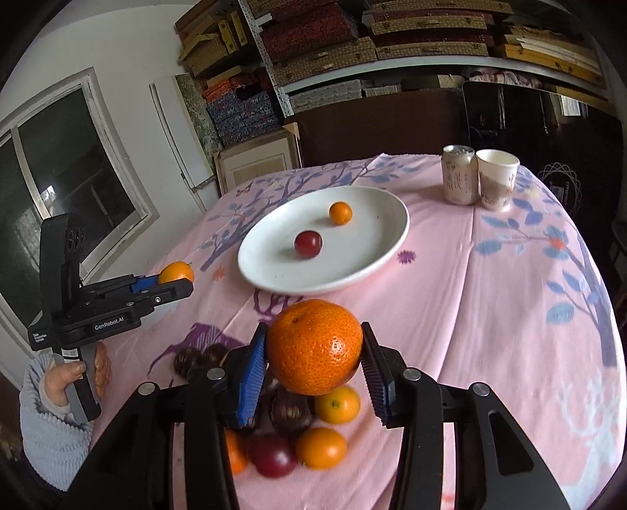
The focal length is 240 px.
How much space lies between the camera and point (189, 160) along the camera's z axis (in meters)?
1.32

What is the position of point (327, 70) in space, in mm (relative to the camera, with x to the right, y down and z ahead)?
(61, -953, 877)

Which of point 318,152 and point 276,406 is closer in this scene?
point 276,406

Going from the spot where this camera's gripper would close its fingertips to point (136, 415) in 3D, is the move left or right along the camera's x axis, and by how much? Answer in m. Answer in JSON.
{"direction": "left", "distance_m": 0.054}

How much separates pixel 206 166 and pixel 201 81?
2.209ft

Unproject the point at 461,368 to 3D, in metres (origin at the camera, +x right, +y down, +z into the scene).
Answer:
(0.128, 0.088, 0.169)

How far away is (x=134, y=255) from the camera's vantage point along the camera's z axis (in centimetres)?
109.3

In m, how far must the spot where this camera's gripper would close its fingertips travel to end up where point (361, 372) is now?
0.10

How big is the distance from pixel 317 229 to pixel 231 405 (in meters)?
0.35

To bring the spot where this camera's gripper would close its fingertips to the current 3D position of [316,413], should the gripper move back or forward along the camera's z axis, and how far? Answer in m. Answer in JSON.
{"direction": "forward", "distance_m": 0.039}

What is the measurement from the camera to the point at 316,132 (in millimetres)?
1132

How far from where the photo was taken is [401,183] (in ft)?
1.46

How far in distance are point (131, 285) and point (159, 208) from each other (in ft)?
4.32

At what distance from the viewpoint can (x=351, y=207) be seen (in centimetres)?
41.0

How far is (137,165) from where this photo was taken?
40.77 inches

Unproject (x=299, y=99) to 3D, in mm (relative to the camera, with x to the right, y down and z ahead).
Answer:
(-86, -918, 1083)

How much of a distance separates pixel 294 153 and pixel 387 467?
1326 mm

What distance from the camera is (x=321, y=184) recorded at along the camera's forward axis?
548mm

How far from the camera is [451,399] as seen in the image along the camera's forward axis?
0.205 ft

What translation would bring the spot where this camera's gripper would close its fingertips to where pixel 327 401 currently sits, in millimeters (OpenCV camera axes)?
(8, 63, 31)

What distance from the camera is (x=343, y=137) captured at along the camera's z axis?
1094 millimetres

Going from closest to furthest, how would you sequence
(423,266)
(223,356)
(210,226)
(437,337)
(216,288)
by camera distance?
1. (437,337)
2. (223,356)
3. (423,266)
4. (216,288)
5. (210,226)

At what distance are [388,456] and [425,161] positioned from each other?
0.57m

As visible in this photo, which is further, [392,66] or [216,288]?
[392,66]

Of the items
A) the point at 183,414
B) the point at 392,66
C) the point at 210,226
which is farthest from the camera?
the point at 392,66

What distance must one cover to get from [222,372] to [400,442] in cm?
15.6
